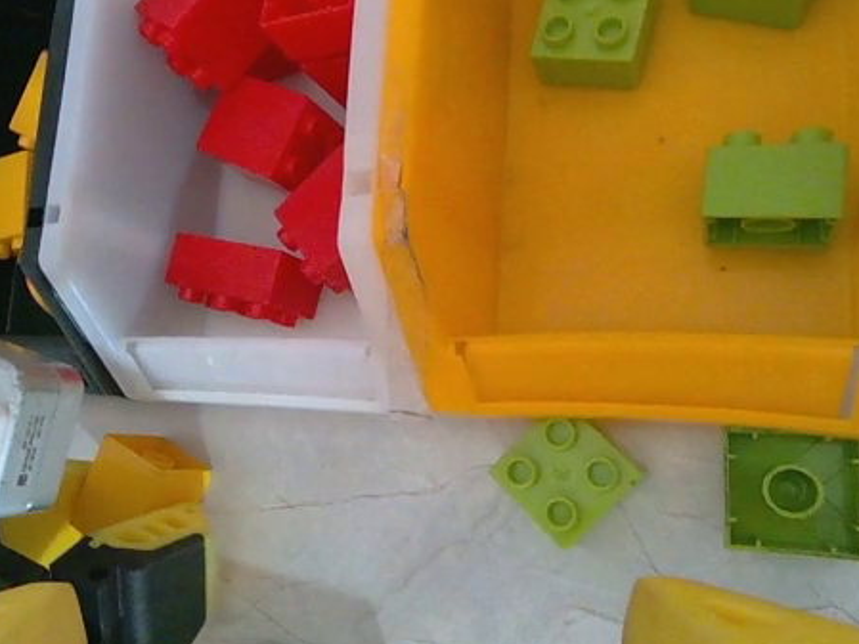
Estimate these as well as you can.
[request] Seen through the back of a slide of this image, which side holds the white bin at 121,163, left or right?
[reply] right
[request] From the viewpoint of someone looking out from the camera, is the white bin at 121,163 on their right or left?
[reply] left
